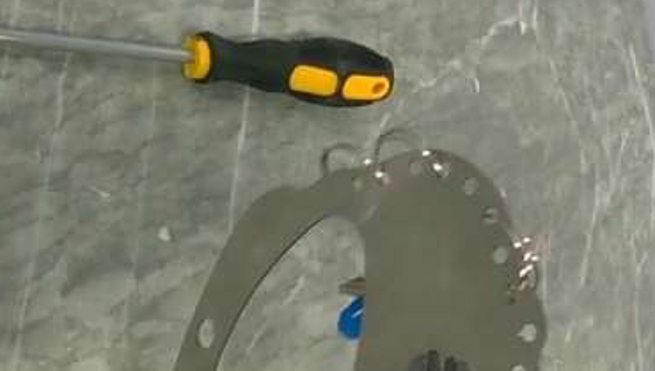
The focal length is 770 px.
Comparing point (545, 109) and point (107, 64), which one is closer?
point (107, 64)

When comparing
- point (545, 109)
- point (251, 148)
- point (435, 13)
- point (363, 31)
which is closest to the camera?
point (251, 148)

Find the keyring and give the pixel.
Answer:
(434,256)

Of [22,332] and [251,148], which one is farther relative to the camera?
[251,148]

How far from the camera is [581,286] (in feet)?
1.66

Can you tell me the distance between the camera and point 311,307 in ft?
1.17

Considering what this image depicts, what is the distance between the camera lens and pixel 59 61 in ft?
1.01

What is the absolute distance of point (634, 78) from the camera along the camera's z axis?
60.9 centimetres

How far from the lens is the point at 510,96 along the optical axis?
490 millimetres

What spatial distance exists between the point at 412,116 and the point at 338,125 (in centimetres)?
5.6

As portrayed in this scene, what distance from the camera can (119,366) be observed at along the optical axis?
29.7 cm

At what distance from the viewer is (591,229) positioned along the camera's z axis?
0.53 metres

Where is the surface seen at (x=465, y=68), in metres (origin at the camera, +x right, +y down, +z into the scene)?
(0.084, -0.070, 0.464)

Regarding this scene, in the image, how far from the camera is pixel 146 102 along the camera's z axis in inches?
12.85

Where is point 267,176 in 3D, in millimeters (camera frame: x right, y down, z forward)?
(-25, -3, 356)

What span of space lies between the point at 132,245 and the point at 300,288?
0.262 ft

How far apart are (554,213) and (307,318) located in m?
0.22

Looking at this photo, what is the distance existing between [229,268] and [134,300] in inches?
1.62
